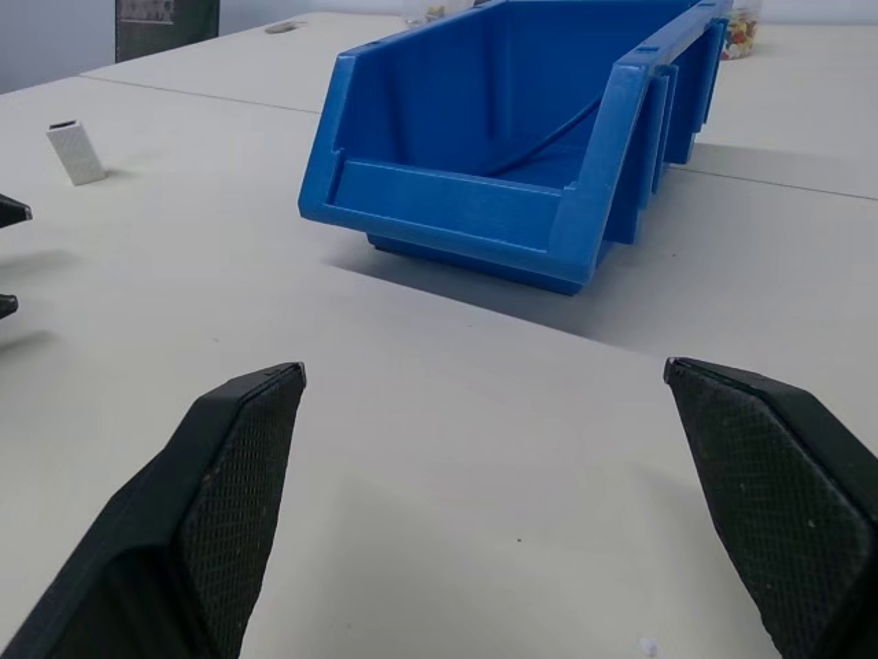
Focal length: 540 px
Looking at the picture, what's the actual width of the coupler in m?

0.020 m

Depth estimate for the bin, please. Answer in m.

0.307 m

